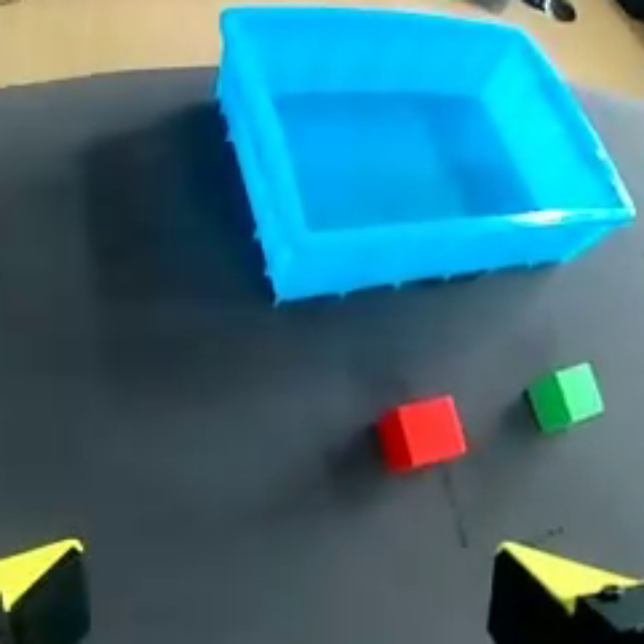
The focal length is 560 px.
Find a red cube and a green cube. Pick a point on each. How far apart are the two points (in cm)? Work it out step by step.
Red cube: at (418, 434), depth ≈ 25.9 cm
Green cube: at (567, 394), depth ≈ 28.4 cm
Gap in the image plane ≈ 9.5 cm
Depth gap = 28.4 - 25.9 = 2.5 cm
Distance = √(gap in the image plane² + depth gap²) = √(9.5² + 2.5²) = 9.8 cm
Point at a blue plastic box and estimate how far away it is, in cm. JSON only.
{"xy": [412, 145], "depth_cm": 35.9}
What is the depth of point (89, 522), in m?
0.238
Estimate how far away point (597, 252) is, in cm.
36.9
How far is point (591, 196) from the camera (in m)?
0.317
